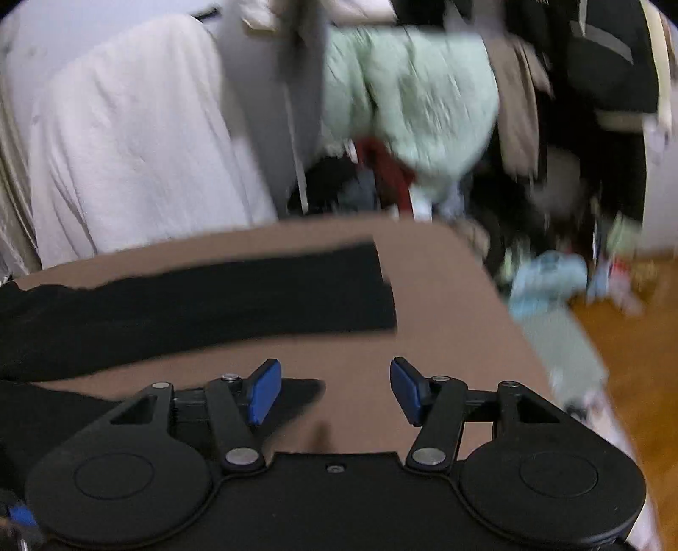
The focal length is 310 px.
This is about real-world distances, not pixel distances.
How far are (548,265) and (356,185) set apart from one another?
2.365 feet

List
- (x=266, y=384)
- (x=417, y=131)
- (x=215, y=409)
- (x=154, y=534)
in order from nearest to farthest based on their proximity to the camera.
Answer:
1. (x=154, y=534)
2. (x=215, y=409)
3. (x=266, y=384)
4. (x=417, y=131)

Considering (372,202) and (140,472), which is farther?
(372,202)

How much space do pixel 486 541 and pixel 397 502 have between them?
1.7 centimetres

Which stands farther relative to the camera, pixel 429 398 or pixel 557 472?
pixel 429 398

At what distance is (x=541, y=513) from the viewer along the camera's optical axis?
3.5 centimetres

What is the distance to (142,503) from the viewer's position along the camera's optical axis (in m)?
0.038

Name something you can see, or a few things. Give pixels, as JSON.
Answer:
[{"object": "white crinkled sheet", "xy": [126, 140]}, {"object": "garment", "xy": [190, 305]}, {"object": "pale green quilted cloth", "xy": [423, 106]}]

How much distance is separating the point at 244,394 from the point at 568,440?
0.311ft

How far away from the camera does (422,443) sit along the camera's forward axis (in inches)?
2.42

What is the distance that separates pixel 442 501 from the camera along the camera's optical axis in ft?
0.145

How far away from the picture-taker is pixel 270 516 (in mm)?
42

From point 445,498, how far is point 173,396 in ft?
0.260

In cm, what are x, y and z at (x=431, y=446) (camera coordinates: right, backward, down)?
(2.2, -6.0, 3.3)

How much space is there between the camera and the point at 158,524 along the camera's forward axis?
0.035 meters

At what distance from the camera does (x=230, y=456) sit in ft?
0.186

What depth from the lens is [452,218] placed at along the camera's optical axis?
3.301 ft

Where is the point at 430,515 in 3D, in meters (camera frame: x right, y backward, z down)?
(0.017, -0.041, 0.037)
